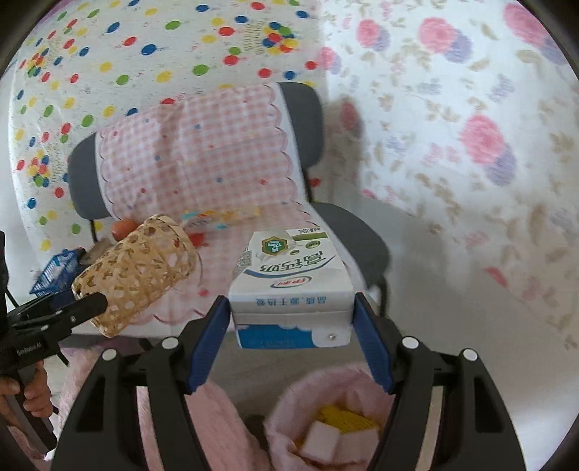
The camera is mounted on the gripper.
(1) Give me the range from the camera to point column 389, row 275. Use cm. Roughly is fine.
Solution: Point column 389, row 275 sits about 72 centimeters away.
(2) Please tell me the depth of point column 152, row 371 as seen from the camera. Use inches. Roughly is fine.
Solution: 2 inches, roughly.
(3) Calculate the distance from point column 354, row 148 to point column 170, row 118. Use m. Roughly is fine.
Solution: 0.60 meters
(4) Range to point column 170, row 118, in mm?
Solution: 459 millimeters.
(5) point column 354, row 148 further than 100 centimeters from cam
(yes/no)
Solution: No.
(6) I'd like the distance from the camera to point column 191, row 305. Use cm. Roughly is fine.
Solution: Approximately 30 centimeters.
